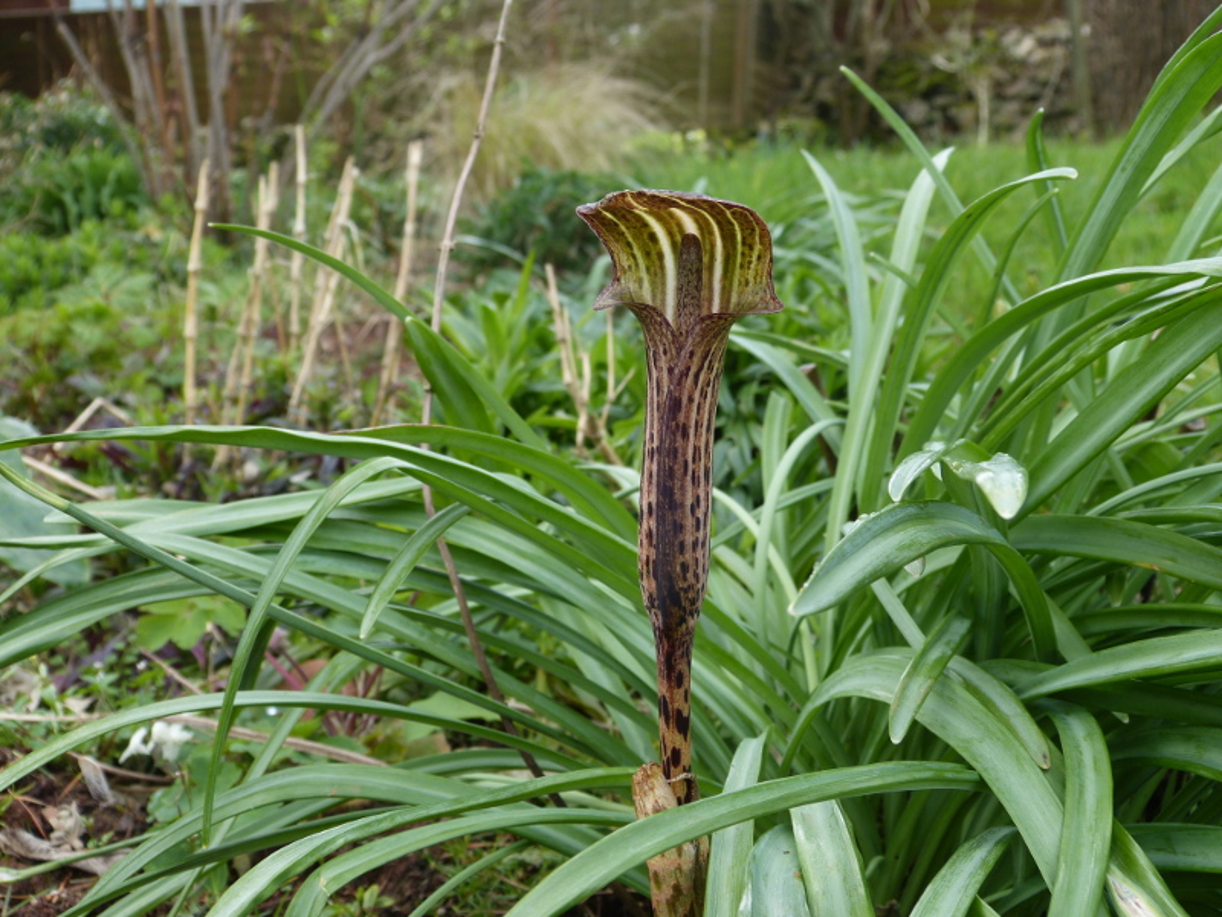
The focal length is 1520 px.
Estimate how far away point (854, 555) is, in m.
0.537
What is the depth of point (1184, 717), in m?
0.589
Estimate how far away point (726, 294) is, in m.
0.546
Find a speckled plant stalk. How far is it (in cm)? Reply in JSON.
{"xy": [683, 366], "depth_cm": 55.2}
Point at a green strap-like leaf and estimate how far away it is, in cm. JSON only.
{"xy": [914, 543], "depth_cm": 54.0}
